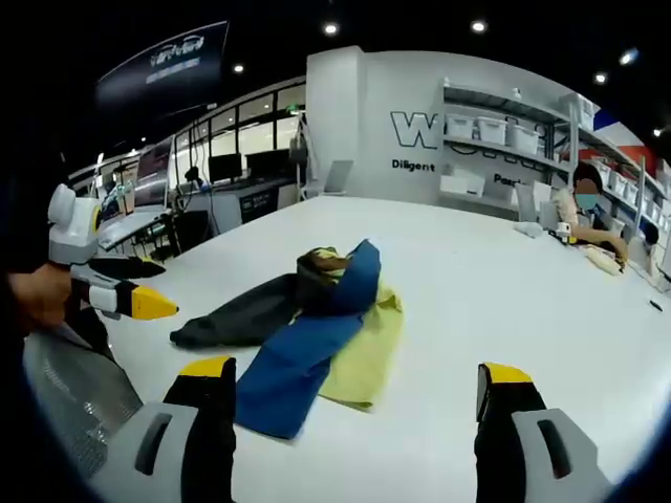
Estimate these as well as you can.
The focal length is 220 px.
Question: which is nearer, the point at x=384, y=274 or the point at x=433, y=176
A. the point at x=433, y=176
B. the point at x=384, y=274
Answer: B. the point at x=384, y=274

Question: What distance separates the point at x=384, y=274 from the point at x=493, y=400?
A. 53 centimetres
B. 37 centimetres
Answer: B. 37 centimetres

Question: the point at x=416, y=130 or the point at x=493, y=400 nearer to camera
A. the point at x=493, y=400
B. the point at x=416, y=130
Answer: A. the point at x=493, y=400

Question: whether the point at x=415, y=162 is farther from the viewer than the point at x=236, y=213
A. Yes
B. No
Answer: A. Yes

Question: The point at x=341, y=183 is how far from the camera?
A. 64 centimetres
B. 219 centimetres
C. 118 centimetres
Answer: B. 219 centimetres

